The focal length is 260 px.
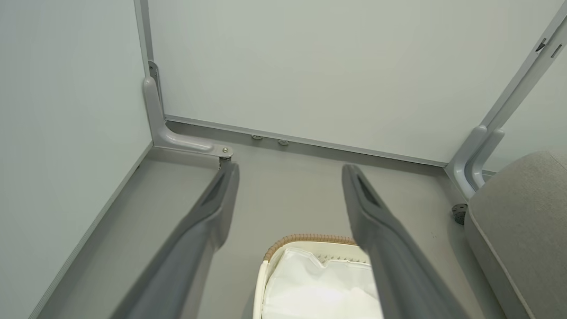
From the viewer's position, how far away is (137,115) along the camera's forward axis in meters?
0.58

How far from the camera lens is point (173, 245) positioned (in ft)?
0.23

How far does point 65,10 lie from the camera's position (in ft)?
1.07

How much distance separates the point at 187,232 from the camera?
7.6 centimetres

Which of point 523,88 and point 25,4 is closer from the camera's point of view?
point 25,4

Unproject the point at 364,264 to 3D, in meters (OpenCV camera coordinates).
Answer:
(0.158, 0.202, 0.497)

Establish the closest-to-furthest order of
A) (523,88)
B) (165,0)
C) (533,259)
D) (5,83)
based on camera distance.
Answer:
(5,83) → (533,259) → (165,0) → (523,88)

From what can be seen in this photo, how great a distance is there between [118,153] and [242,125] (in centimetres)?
35.6

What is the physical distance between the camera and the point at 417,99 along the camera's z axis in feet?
2.38

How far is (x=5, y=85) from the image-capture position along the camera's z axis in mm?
266

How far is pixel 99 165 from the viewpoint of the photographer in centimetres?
47.2

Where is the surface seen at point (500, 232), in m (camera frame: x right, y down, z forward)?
(0.478, 0.162, 0.552)

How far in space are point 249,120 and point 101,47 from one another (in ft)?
1.39

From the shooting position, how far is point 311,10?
59.3cm

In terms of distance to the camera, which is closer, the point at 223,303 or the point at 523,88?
the point at 223,303

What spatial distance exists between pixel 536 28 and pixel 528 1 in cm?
8.0

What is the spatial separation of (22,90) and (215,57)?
1.449 ft

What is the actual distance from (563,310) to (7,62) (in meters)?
0.87

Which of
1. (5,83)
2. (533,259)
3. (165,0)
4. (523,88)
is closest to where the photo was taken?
(5,83)

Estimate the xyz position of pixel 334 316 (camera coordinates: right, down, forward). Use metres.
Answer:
(0.093, 0.286, 0.465)

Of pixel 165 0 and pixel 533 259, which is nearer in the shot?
pixel 533 259

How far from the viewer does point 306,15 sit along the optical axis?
23.63 inches

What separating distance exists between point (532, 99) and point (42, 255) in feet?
3.86
